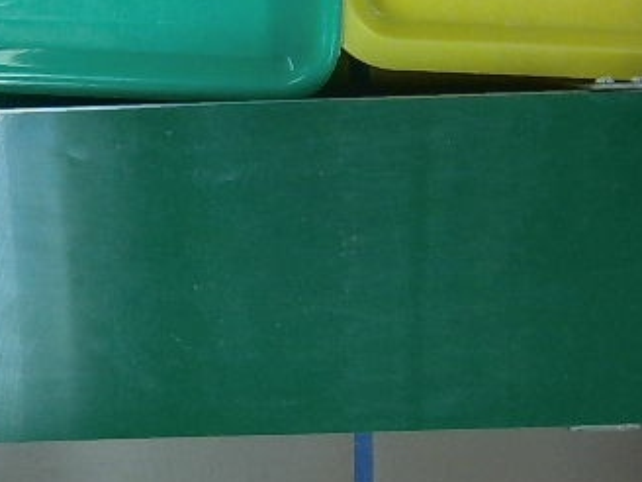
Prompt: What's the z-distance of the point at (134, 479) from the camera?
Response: Looking through the camera, the point at (134, 479) is about 49.1 cm away.

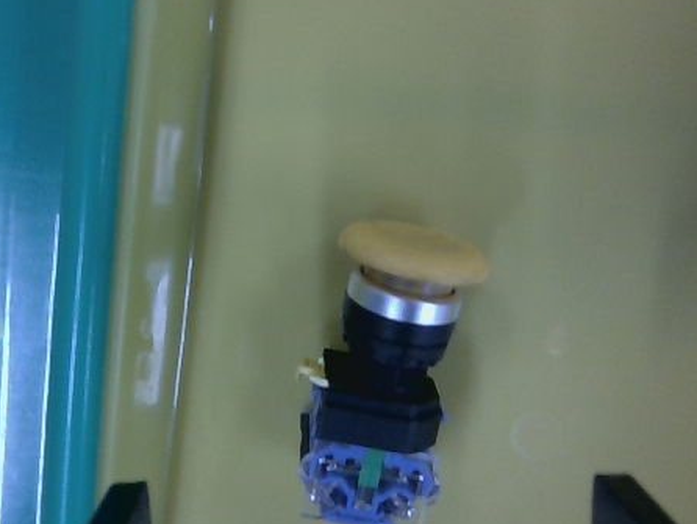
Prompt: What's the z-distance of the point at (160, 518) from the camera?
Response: Looking through the camera, the point at (160, 518) is about 21.6 cm away.

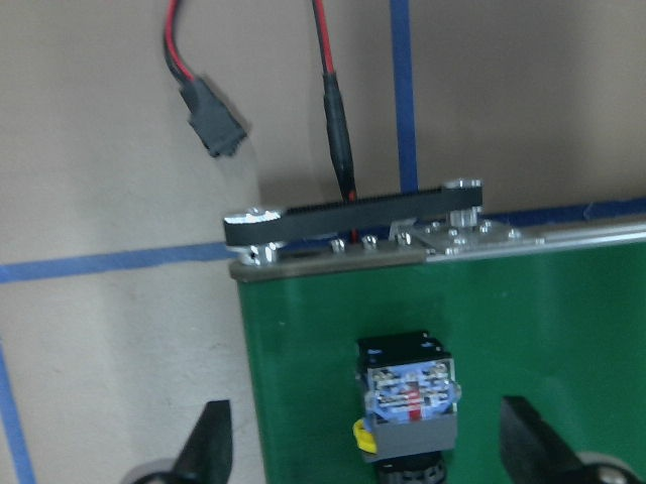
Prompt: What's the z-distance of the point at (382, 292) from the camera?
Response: Looking through the camera, the point at (382, 292) is about 19.8 cm away.

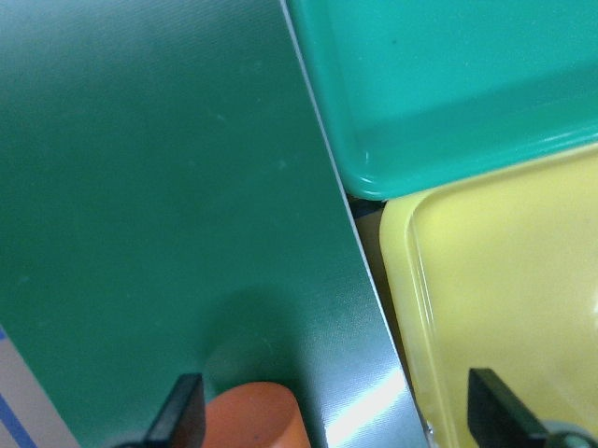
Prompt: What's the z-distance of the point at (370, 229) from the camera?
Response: Looking through the camera, the point at (370, 229) is about 24.0 cm away.

